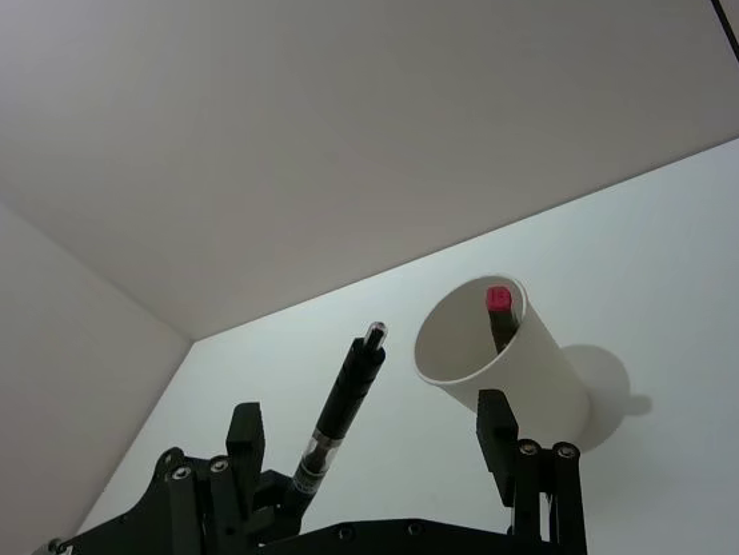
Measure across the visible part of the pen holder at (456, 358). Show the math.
True span: about 12.5 cm
Opposite edges: (435, 308), (589, 404)
Span in the image = sqrt((589 - 435)^2 + (404 - 308)^2) = 181 px
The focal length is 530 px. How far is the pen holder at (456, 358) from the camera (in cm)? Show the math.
Distance from the camera = focal length * true span / span in the image = 530 * 12.5 / 181 = 36.6 cm
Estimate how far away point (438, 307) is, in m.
0.384
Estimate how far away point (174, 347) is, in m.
0.974
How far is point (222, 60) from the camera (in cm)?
54.7
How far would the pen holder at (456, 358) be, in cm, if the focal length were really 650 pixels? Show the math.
Distance from the camera = focal length * true span / span in the image = 650 * 12.5 / 181 = 44.9 cm
